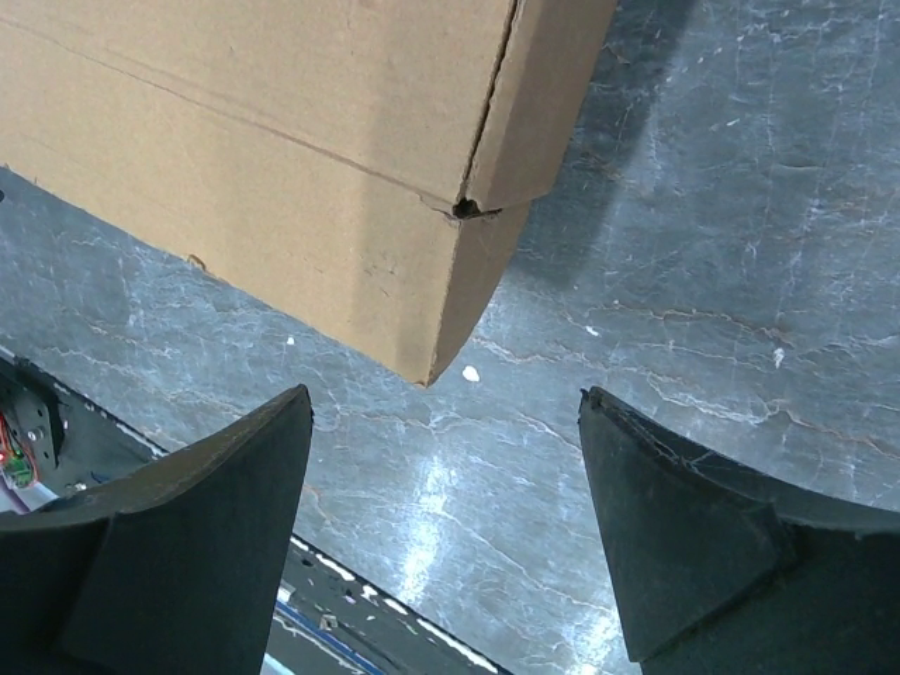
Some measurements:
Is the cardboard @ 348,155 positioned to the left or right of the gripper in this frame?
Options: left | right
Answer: left
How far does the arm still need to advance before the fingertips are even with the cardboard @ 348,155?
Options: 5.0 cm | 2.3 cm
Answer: 5.0 cm
